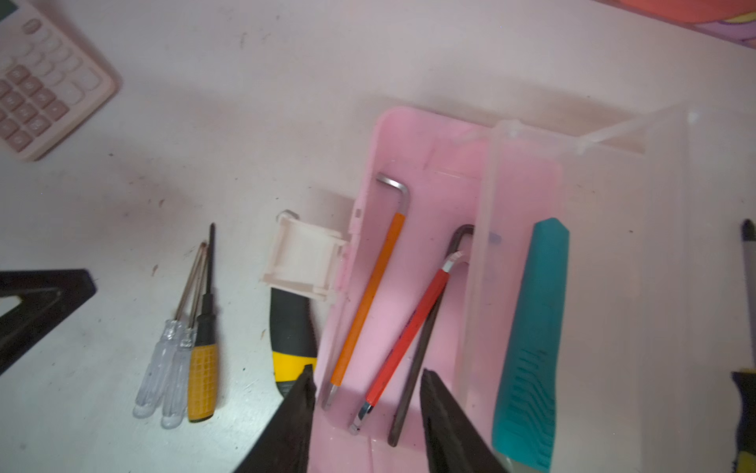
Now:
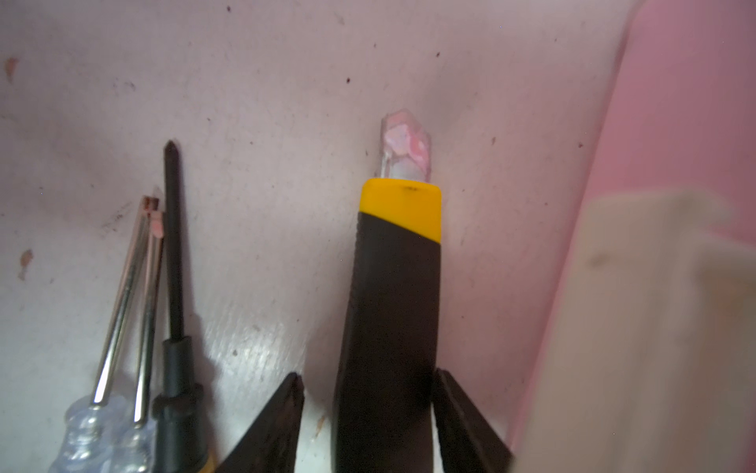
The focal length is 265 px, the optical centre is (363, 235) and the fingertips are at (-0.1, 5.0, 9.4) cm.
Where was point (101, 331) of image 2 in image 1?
[179, 296]
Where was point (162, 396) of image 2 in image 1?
[200, 315]
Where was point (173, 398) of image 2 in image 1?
[205, 314]
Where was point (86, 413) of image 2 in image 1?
[172, 322]
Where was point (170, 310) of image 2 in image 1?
[206, 283]
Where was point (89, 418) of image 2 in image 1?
[173, 324]
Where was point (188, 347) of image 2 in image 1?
[211, 297]
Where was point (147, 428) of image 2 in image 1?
[193, 328]
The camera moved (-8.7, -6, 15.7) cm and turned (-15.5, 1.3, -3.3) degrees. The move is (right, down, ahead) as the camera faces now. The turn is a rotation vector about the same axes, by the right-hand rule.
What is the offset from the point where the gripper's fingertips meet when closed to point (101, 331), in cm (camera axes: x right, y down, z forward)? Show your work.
In image 1: (179, 296)
Lens distortion: small
Corrected for the turn = (179, 296) rotated by (15.5, -1.3, 3.3) degrees = (173, 213)
Disparity in y = 213 - 331 = -118 px
Pixels from centre = 213 - 235 = -22 px
Depth = (focal length · move down - pixels from centre · move ahead) / disparity = (265 · (-6) - (-22) · 15.7) / (-118) = (-1590 - (-345.4)) / (-118) = -1244.6 / (-118) = 10.5 cm
Right of the camera ≈ -10.4 cm
Down from the camera ≈ 3.5 cm
Offset = (right, down, depth) - fingertips = (-10.4, 3.5, 10.5) - (-0.1, 5.0, 9.4) = (-10.3, -1.5, 1.1) cm
Between the fingers? no
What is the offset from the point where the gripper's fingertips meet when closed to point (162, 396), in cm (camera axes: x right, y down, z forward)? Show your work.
In image 1: (200, 315)
Lens distortion: small
Corrected for the turn = (200, 315) rotated by (15.5, -1.3, 3.3) degrees = (196, 232)
Disparity in y = 232 - 396 = -164 px
Pixels from centre = 232 - 235 = -3 px
Depth = (focal length · move down - pixels from centre · move ahead) / disparity = (265 · (-6) - (-3) · 15.7) / (-164) = (-1590 - (-47.1)) / (-164) = -1542.9 / (-164) = 9.4 cm
Right of the camera ≈ -7.1 cm
Down from the camera ≈ 5.3 cm
Offset = (right, down, depth) - fingertips = (-7.1, 5.3, 9.4) - (-0.1, 5.0, 9.4) = (-7.0, 0.3, 0.0) cm
Between the fingers? no
